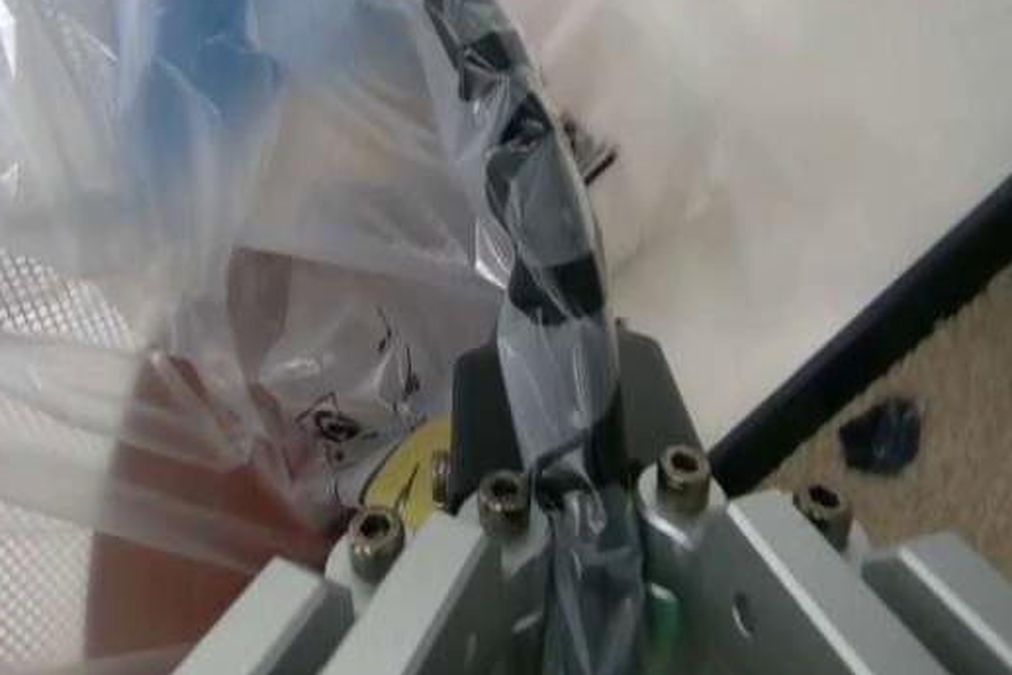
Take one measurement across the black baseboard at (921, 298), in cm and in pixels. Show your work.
Physical size ≈ 4.2 cm
Edges: (901, 276), (940, 319)
Size in pixels = √((940 − 901)² + (319 − 276)²) = 58 px
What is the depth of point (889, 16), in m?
0.36
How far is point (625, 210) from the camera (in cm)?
41.1
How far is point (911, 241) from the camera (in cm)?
43.1
